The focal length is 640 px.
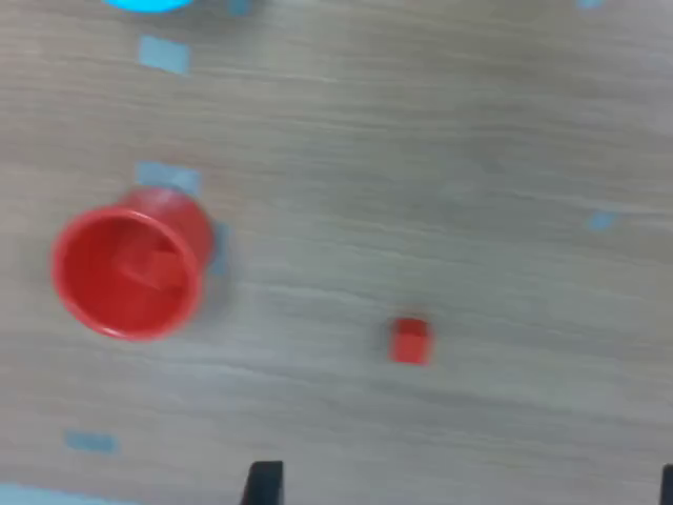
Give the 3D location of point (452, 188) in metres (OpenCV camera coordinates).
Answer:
(0.082, -0.046, 0.448)

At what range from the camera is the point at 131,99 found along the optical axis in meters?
0.435

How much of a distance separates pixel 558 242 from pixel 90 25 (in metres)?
0.347

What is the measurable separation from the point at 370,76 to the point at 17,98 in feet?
0.785

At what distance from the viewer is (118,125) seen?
443 mm

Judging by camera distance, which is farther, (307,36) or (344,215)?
(344,215)

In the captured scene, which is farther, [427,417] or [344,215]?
[427,417]

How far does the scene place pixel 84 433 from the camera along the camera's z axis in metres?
0.558

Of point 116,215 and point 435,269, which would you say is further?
point 435,269

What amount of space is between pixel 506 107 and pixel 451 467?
305mm

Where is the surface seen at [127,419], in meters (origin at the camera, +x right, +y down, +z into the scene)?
(-0.176, 0.140, 0.549)

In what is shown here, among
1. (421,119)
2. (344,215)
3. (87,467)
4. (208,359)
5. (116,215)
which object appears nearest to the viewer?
(116,215)

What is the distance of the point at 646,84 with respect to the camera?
412 mm

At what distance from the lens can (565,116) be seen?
423mm

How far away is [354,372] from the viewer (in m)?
0.517

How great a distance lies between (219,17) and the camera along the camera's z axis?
410mm

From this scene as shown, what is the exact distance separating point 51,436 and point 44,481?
0.054 meters

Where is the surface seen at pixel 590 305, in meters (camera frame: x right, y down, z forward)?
(0.189, 0.038, 0.479)

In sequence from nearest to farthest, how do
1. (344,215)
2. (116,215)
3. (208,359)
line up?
(116,215), (344,215), (208,359)

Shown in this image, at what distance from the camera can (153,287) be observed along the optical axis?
479 mm

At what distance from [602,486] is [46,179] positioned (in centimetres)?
50.5

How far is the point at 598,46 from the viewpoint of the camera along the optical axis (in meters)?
0.405

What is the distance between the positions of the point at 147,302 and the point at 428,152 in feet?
0.733
